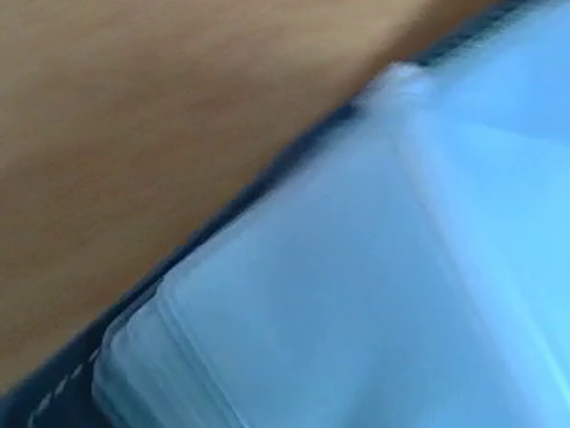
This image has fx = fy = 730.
**Question:** I need the actual distance from pixel column 447, row 275 to pixel column 509, row 255, not the on-screen one. In m, please. Number only.
**Answer:** 0.016

**Question:** Pixel column 541, row 0 — depth in m? Number only.
**Answer:** 0.147

**Question:** Depth to pixel column 447, row 275, please. In m, please. Number only.
**Answer:** 0.129

**Question:** What distance is pixel column 483, row 184 from the camera at in m? Number only.
**Answer:** 0.134

**Question:** Say the depth of pixel column 62, row 141. In m, please. Number only.
**Answer:** 0.131

**Question:** Can you tell how far pixel column 509, row 255 is from the camera in m? Number only.
**Answer:** 0.136

